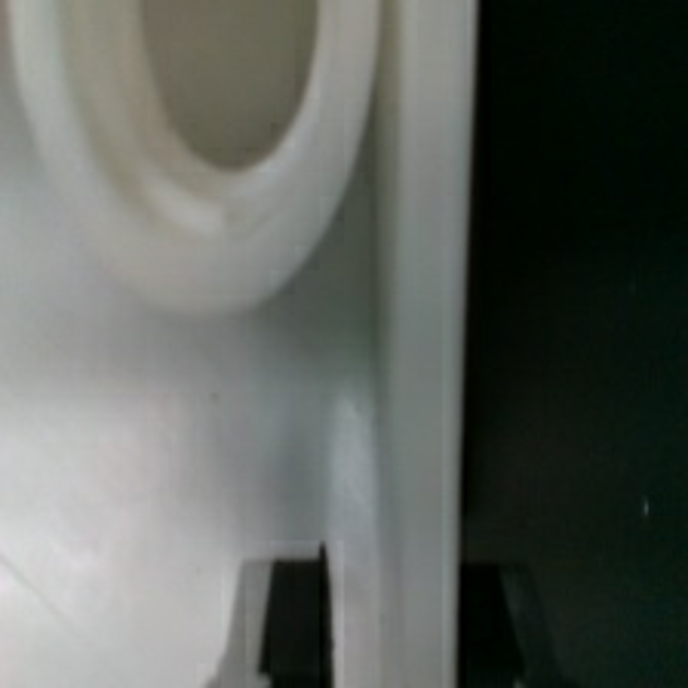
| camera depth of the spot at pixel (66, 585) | 11.1 cm |
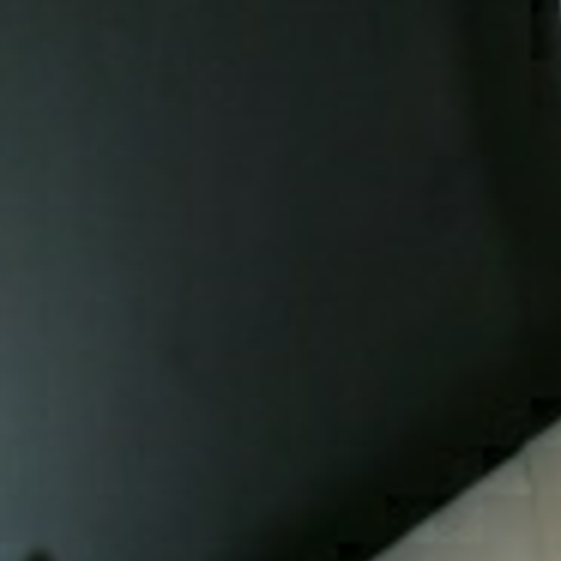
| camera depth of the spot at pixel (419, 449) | 21.5 cm |
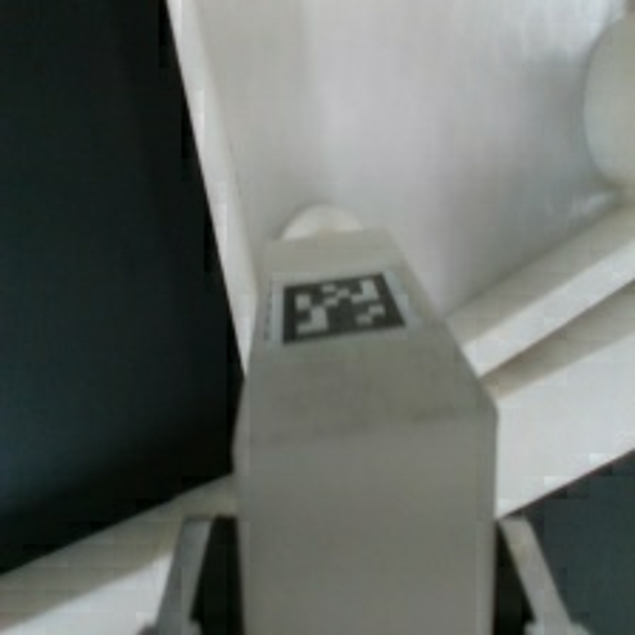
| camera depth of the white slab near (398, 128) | 15.1 cm |
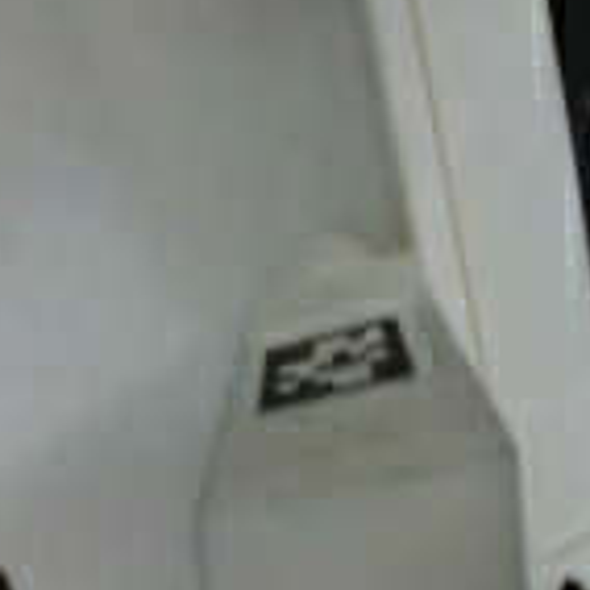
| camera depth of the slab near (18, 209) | 15.0 cm |
